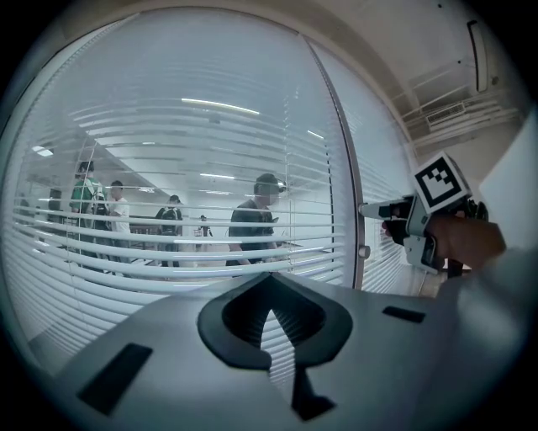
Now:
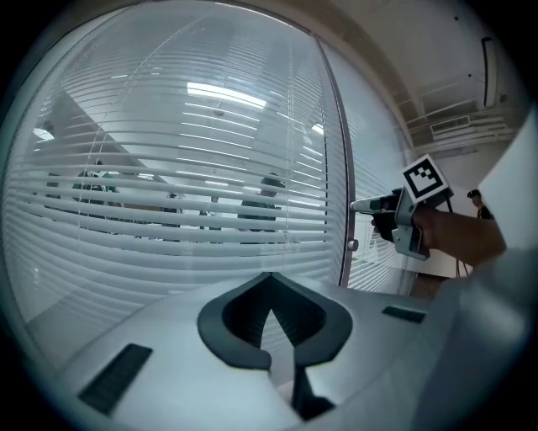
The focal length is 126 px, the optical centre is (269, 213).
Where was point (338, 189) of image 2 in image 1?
[343, 192]
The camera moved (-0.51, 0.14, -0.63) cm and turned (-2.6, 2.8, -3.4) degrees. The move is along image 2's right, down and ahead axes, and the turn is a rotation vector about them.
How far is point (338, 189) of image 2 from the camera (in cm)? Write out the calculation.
Match in image 1: (343, 192)
Lens distortion: too large to triangulate
Estimated depth ≈ 28.9 cm
